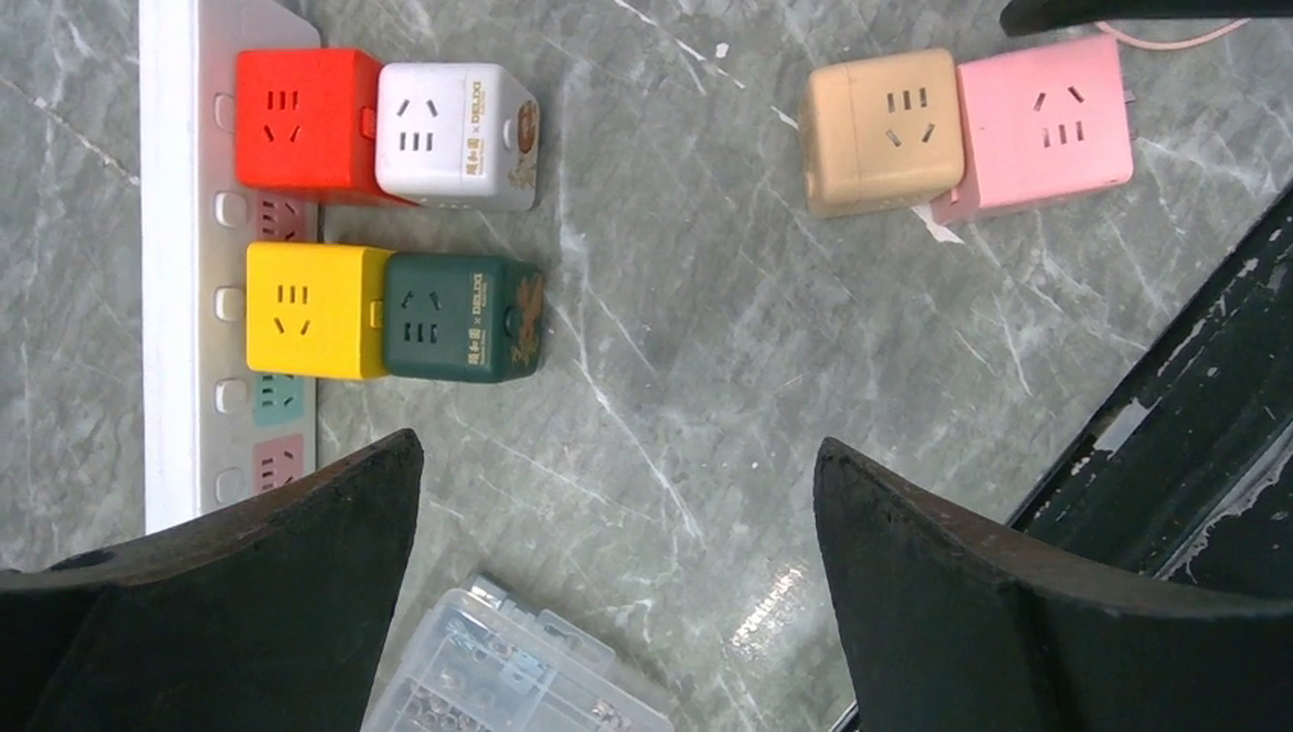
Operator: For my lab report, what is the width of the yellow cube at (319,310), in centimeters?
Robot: 6.1 cm
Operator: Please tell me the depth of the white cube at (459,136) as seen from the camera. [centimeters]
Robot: 28.2 cm
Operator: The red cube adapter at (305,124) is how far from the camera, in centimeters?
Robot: 28.3 cm
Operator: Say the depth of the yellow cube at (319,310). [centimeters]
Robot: 28.8 cm
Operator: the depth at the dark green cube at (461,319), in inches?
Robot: 11.3 in
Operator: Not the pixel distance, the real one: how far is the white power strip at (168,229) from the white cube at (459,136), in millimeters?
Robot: 130 mm
